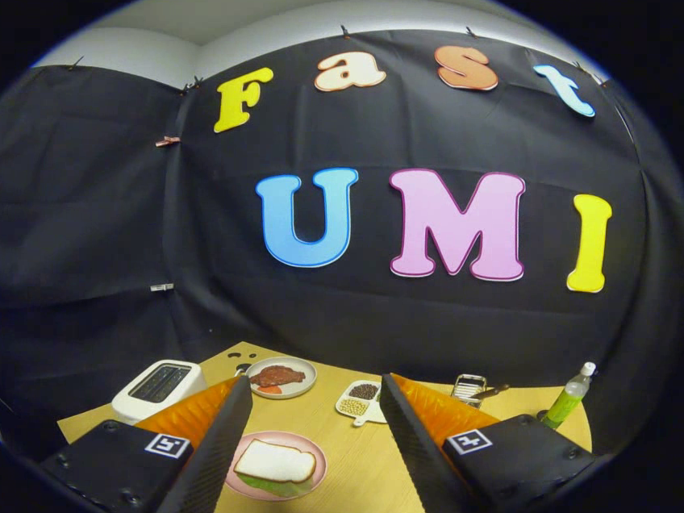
- true distance pixel 316,406 to pixel 126,139: 1.31 m
- pixel 152,327 observed depth: 0.82 m
- direct distance pixel 139,244–pixel 312,134: 0.79 m
